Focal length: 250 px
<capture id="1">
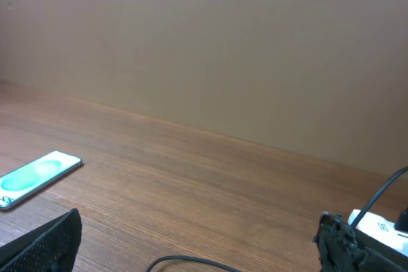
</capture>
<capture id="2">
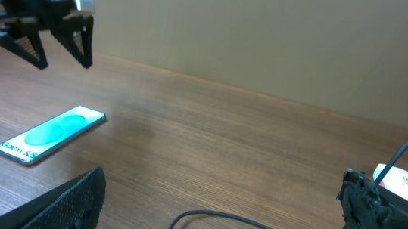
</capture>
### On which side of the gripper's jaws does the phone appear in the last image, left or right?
left

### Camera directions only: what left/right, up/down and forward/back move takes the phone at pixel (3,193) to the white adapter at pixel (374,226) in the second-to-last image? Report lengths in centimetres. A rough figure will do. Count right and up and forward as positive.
50, -3, -4

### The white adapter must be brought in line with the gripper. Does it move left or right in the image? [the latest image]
left

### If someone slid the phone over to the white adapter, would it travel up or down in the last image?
down

